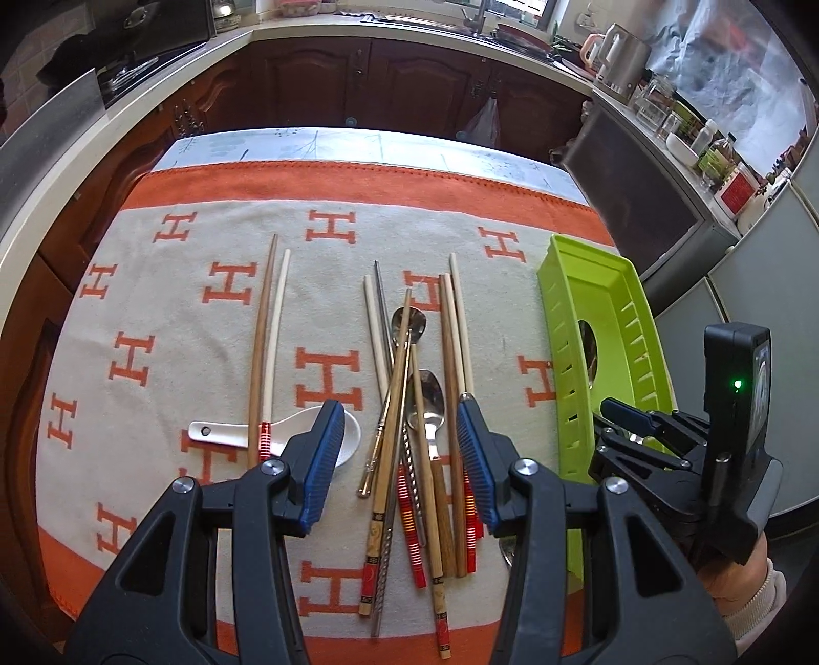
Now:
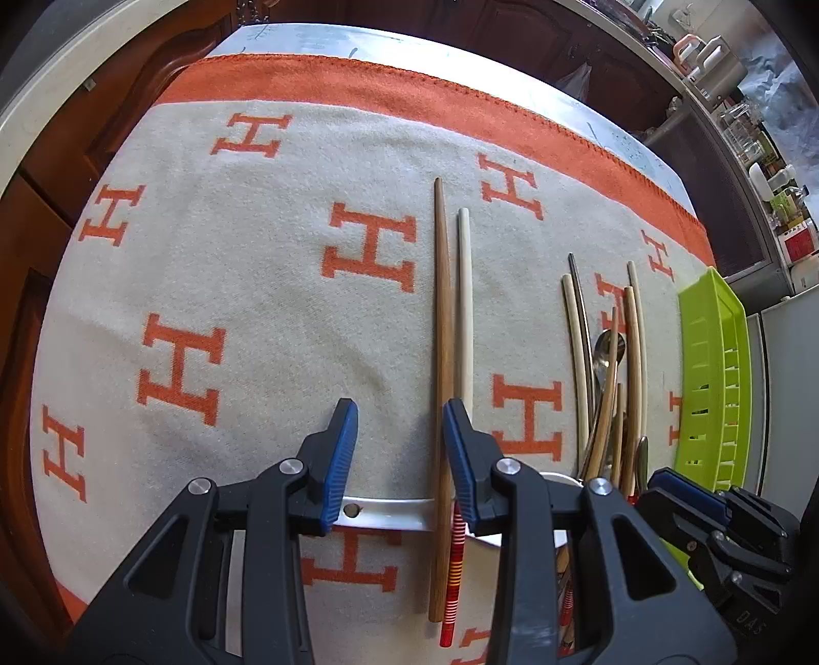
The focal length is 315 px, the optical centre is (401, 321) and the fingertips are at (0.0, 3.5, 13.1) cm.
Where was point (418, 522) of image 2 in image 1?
[244, 440]
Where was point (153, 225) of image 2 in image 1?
[121, 286]
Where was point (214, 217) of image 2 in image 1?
[152, 278]
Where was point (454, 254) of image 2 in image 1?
[278, 279]
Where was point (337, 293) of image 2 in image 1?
[208, 311]
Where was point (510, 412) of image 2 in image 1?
[310, 372]
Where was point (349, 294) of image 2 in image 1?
[215, 310]
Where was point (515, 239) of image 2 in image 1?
[325, 261]
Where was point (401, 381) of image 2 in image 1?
[237, 354]
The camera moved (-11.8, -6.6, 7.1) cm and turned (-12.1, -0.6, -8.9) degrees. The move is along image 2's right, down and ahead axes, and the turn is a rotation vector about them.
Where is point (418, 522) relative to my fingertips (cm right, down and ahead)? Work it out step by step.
Same point in image 1: (244, 440)
Lens distortion: large, but it mostly cancels out here
With the camera's turn undone = (244, 440) rotated by (12.1, 0.6, 8.9) degrees = (245, 345)
Shift in y = 345 − 522 = -177 px
Pixels from centre = 345 − 321 = 24 px
Depth = (focal length × move down − pixels from centre × move ahead) ÷ shift = (315 × (-6.6) − 24 × 7.1) ÷ (-177) = (-2079 − 170.4) ÷ (-177) = -2249.4 ÷ (-177) = 12.7 cm
Right of the camera ≈ 0.8 cm
Down from the camera ≈ 9.6 cm
From the fingertips = (right, down, depth) − fingertips = (0.8, 9.6, 12.7) − (0.0, 3.5, 13.1) = (0.8, 6.1, -0.4) cm
Would closing now pinch that exact spot? no
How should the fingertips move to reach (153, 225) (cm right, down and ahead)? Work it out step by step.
Same point in image 1: (121, 286)
Lens distortion: too large to triangulate
Depth ≈ 13.1 cm
Right of the camera ≈ -14.0 cm
Down from the camera ≈ -5.4 cm
From the fingertips = (right, down, depth) − fingertips = (-14.0, -5.4, 13.1) − (0.0, 3.5, 13.1) = (-14.0, -8.9, 0.0) cm
Would closing now pinch that exact spot? no
